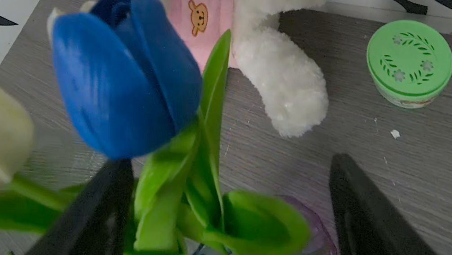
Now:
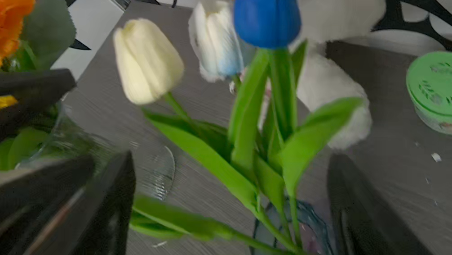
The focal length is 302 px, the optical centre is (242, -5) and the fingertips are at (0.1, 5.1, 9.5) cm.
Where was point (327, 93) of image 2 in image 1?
[278, 77]
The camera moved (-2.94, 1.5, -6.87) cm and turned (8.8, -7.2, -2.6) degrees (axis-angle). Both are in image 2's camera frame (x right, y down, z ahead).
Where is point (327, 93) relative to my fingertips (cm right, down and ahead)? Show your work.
Same point in image 1: (278, 77)
Lens distortion: small
With the camera's turn undone = (278, 77) rotated by (-8.8, 7.2, 2.6) degrees = (315, 135)
Parallax in y = 135 - 93 = 42 px
Pixels from centre = 135 - (-5) = 140 px
Depth = (focal length * move down - pixels from centre * move ahead) / parallax = (302 * 1.5 - 140 * (-6.87)) / 42 = (453 - (-961.8)) / 42 = 1414.8 / 42 = 33.7 cm
Right of the camera ≈ 9.5 cm
Down from the camera ≈ 10.3 cm
Offset = (right, down, depth) - fingertips = (9.5, 10.3, 33.7) - (0.1, 5.1, 9.5) = (9.4, 5.2, 24.2) cm
Between the fingers? no
